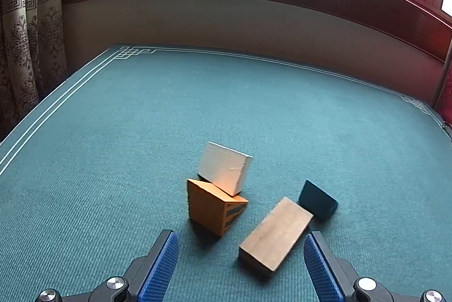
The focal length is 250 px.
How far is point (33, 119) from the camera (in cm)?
23.6
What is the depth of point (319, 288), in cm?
9.0
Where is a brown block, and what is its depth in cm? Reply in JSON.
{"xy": [269, 244], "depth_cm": 15.7}
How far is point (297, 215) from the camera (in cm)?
17.8
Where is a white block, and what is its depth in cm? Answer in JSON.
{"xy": [222, 166], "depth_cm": 18.0}
